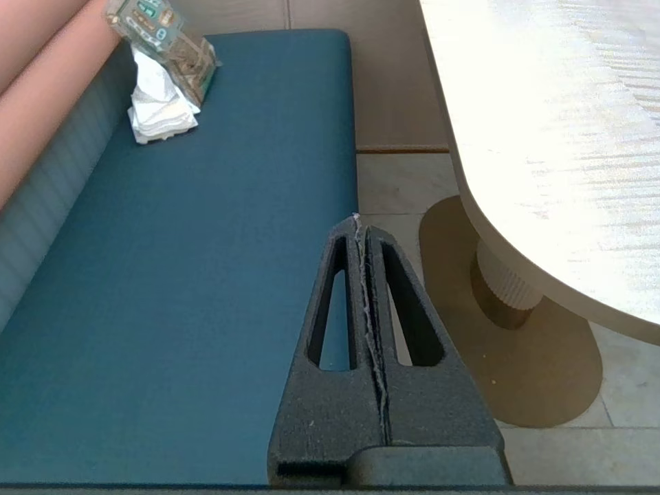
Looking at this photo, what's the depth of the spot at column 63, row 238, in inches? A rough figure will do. Approx. 30 inches.
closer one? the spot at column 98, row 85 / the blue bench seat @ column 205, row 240 The blue bench seat @ column 205, row 240.
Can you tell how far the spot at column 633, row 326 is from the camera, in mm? Approx. 305 millimeters.
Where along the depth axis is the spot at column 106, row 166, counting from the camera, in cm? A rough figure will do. Approx. 88 centimeters.
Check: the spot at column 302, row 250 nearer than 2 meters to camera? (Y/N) Y.
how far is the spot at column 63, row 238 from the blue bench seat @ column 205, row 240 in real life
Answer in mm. Approx. 251 millimeters.
